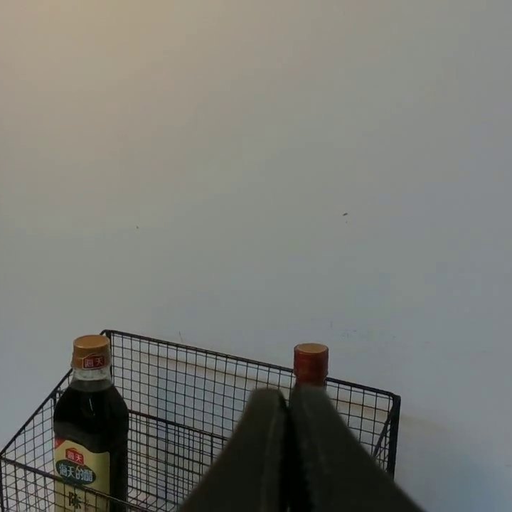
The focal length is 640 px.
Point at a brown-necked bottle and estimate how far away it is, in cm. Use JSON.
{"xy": [91, 409], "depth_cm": 59.5}
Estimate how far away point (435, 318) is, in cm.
61.4
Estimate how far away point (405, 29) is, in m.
0.56
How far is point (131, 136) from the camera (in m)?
0.73
